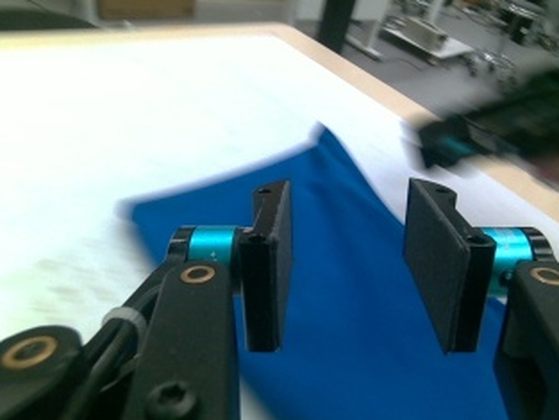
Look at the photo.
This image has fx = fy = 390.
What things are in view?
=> Black gripper jaws, blue cloth, white table, another dark device, grey floor, background equipment
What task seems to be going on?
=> Handling or folding a blue cloth
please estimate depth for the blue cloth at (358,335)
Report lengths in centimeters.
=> 21.1 cm
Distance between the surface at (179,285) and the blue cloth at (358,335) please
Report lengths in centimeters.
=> 16.2 cm
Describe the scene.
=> A black gripper with teal parts is open above a blue cloth lying on a white tabletop with a light wooden edge. Another dark, blurry device with a teal part is at the right. Behind the table is a grey floor with some equipment on it.
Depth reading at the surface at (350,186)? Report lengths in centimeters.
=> 30.2 cm
